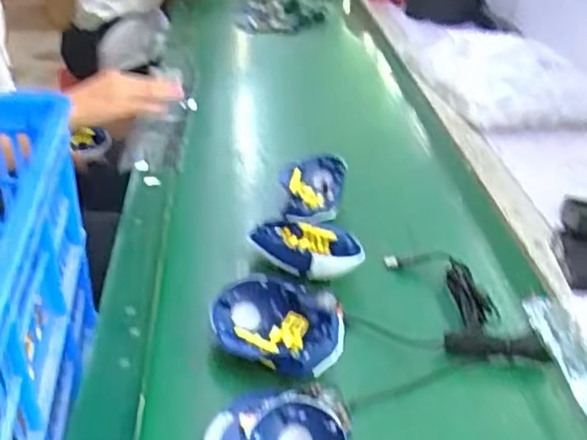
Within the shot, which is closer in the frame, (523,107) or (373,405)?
(373,405)

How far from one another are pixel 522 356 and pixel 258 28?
3.125 ft

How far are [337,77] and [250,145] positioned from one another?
332mm

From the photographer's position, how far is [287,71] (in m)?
1.491

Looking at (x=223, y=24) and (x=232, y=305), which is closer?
(x=232, y=305)

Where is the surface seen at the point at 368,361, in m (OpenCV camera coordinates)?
(0.066, 0.123, 0.562)

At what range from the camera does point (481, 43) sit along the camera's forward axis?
113.9 cm

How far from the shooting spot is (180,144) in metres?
0.860

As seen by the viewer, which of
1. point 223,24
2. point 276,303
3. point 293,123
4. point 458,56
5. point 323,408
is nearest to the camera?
point 323,408

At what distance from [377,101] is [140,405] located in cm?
123.2

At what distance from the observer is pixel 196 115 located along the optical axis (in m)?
0.944

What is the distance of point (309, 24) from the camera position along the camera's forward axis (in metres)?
1.355

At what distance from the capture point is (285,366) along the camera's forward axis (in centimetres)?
53.1

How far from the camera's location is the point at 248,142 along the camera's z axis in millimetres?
1730

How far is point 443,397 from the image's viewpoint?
536 millimetres

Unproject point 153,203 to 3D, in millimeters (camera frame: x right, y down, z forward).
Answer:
(-157, -18, 742)

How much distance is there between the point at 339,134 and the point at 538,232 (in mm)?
1006

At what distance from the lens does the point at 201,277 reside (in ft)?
2.306

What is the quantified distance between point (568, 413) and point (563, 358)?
0.158 ft

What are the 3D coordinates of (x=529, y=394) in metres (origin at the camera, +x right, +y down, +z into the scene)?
(0.198, 0.147, 0.541)

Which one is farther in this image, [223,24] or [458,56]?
[223,24]

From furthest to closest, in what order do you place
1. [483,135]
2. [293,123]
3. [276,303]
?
[293,123]
[483,135]
[276,303]

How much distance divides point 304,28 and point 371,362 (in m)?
0.940
